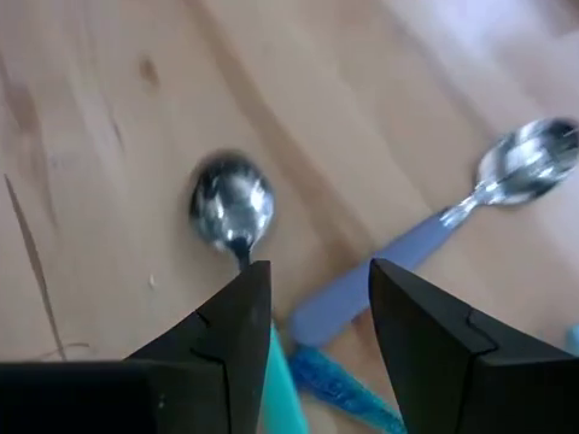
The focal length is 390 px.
Tell me the distance from the camera to the spot at pixel (x=522, y=171). A rough figure will do.
Answer: 8 in
What distance separates the teal-handled spoon located at (x=229, y=198) from the camera? A rough figure will do.
Answer: 7 in
Depth comparison between the spot at pixel (x=332, y=80) and the spot at pixel (x=106, y=318): which is farther?
Answer: The spot at pixel (x=332, y=80)
From where this photo was taken, how far away is the purple-handled spoon located at (x=534, y=152)? A rough figure will do.
Answer: 8 in
